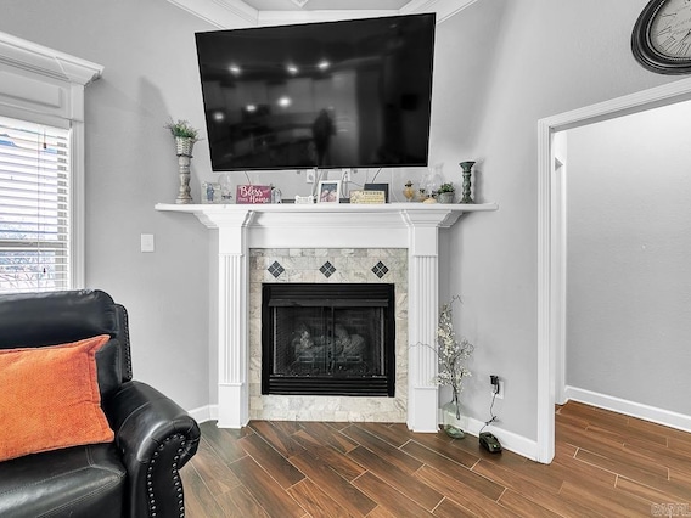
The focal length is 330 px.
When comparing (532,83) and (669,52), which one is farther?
(532,83)

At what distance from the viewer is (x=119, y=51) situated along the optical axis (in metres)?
2.02

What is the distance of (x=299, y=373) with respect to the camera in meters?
2.45

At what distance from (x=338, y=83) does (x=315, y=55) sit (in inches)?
8.5

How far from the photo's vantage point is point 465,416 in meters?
2.30

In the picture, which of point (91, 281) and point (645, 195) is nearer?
point (91, 281)

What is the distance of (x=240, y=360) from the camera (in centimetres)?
229

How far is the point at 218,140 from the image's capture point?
7.12 ft

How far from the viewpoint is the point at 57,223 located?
6.05ft

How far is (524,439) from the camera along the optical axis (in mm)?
2015

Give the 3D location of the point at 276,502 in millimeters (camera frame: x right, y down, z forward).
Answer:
(-334, 1177, 1560)

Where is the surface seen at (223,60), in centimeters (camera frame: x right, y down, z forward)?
(-78, -127, 206)

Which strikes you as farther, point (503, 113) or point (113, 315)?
point (503, 113)

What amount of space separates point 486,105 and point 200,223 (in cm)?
217

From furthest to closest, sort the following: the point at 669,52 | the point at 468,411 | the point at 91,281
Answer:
the point at 468,411 > the point at 91,281 > the point at 669,52

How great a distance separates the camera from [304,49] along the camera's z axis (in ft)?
6.58

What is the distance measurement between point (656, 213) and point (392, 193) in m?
1.97

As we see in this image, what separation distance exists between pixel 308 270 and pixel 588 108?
1.91m

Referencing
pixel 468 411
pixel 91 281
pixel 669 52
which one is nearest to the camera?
pixel 669 52

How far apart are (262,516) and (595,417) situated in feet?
8.30

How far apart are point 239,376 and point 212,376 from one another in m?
0.30

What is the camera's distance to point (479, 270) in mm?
2251

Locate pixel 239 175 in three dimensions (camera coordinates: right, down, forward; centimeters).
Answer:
(-83, -65, 252)
